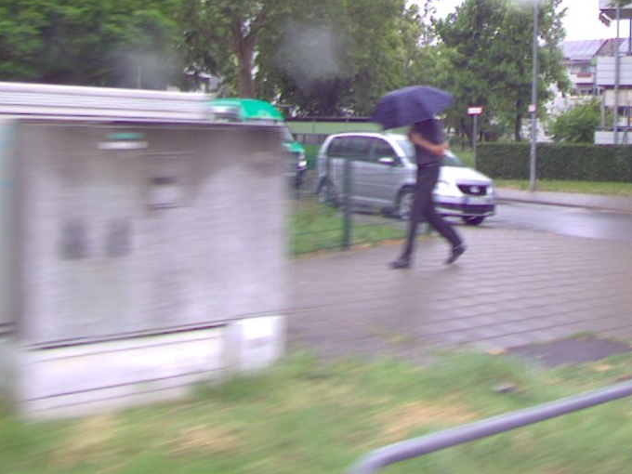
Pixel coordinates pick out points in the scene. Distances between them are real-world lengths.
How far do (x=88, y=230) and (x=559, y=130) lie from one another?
34.9 meters

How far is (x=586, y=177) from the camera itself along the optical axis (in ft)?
99.6

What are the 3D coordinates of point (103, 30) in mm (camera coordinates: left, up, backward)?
(3822, 3628, -16934)

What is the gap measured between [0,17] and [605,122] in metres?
27.3

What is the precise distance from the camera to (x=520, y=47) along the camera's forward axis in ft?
193

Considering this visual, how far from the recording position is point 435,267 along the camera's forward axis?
9662 millimetres

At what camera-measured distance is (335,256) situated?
10.3 metres

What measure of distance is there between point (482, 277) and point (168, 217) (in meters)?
4.80

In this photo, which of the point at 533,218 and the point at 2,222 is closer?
the point at 2,222

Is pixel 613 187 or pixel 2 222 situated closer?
pixel 2 222

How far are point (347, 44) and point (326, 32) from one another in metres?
2.17

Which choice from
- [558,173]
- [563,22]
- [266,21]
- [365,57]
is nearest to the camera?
[558,173]

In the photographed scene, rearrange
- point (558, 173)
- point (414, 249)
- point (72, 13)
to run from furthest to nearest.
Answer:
point (558, 173), point (72, 13), point (414, 249)

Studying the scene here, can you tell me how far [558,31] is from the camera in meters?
66.0

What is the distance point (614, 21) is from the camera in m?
34.2

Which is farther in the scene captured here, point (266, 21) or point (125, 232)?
point (266, 21)

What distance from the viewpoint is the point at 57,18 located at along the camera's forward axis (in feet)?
56.6

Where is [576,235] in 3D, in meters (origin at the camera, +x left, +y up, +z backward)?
(-4.25, 0.02, -14.76)

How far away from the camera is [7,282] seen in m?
4.99

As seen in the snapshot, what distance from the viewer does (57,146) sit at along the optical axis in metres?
4.67

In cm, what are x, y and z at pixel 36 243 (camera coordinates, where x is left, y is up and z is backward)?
(135, -2, -469)

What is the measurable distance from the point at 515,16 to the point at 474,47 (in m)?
5.02

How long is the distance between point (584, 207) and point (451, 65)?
145ft
